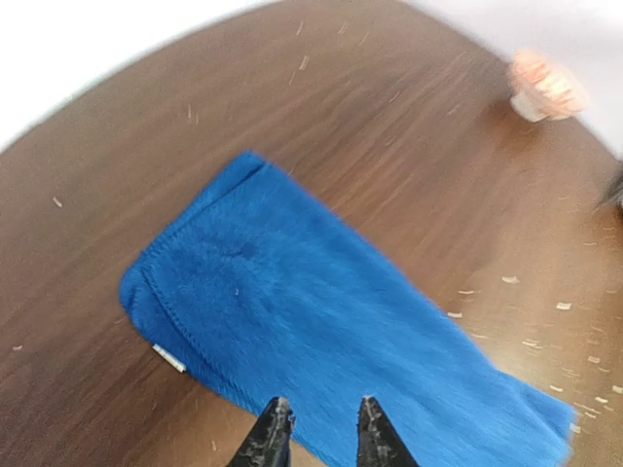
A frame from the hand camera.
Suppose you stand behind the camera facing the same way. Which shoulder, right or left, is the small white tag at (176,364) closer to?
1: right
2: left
2
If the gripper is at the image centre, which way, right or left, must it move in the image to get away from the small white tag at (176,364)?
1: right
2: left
1
